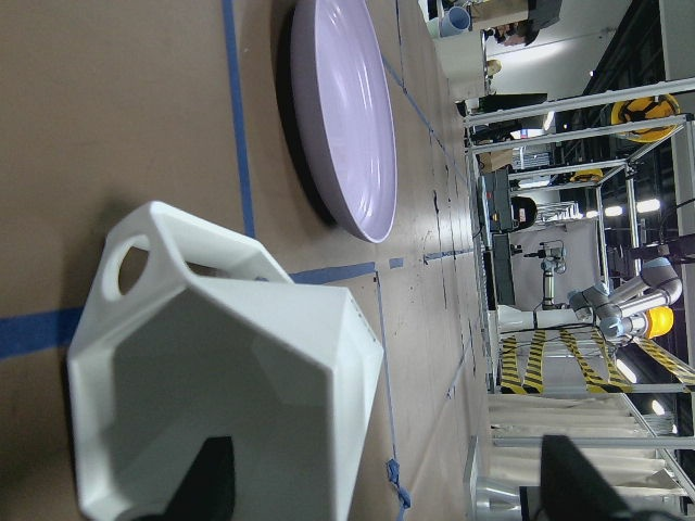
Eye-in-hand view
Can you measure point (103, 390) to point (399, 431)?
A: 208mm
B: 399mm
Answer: B
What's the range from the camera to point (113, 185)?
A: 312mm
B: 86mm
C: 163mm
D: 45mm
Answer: C
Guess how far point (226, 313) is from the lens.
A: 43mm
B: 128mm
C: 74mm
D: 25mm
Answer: B
